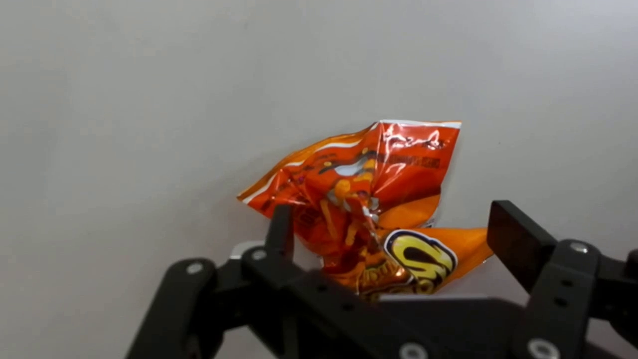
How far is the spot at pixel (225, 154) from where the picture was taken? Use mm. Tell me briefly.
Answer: I'd estimate 207 mm.
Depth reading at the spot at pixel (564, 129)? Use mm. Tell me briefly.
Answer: Roughly 213 mm.
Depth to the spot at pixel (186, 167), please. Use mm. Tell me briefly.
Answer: 208 mm or so.
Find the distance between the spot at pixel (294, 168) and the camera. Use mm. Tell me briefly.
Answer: The spot at pixel (294, 168) sits about 182 mm away.
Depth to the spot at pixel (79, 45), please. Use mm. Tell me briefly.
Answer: Roughly 186 mm from the viewpoint.
